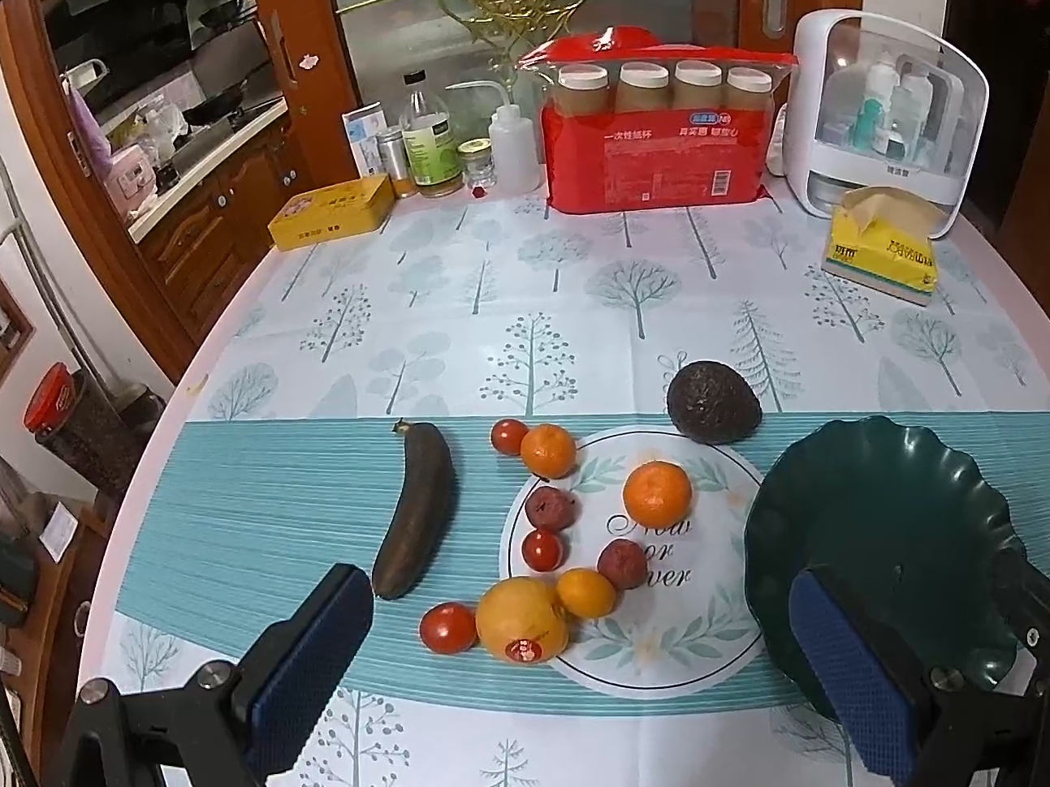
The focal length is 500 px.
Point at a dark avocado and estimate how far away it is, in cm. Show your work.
Location: (712, 402)
Edge pixels: (681, 367), (739, 440)
Size in pixels = √((739 - 681)² + (440 - 367)²) = 93 px
Real size ≈ 6.8 cm
Distance from the camera = focal length × real size / size in pixels = 500 × 6.8 / 93 = 36.6 cm
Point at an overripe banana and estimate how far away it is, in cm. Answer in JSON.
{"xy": [415, 518], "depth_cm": 31.9}
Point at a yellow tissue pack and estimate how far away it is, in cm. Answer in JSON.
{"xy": [883, 248], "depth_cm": 43.7}
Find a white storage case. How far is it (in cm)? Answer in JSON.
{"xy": [887, 114], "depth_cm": 46.5}
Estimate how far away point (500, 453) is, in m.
0.379
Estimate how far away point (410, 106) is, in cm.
55.3
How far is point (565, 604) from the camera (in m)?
0.284
